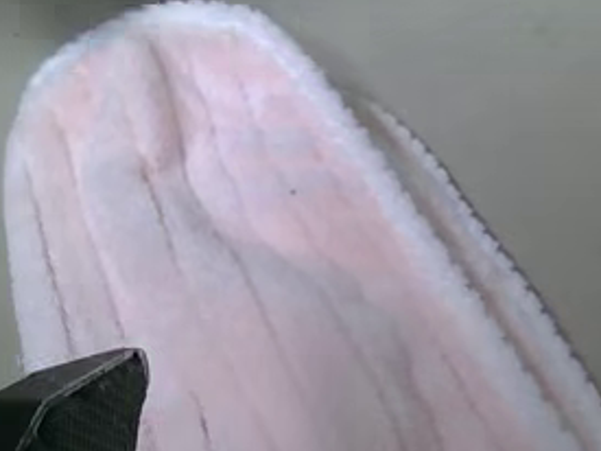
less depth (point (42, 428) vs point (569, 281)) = Point (42, 428).
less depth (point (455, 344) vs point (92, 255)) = Point (455, 344).
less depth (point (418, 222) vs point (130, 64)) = Point (418, 222).
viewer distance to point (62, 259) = 23.3 cm.
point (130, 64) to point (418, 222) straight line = 10.3 cm.
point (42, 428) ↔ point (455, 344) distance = 12.4 cm.
